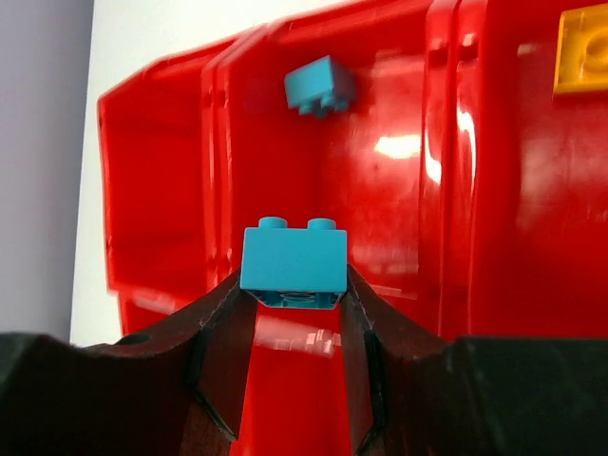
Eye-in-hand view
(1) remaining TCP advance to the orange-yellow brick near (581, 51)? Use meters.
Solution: 0.075m
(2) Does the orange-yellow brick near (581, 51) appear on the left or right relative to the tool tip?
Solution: right
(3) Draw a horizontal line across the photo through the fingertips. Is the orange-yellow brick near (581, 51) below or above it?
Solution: above
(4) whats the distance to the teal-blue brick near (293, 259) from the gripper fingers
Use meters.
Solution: 0.037m
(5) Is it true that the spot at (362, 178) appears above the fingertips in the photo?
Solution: yes
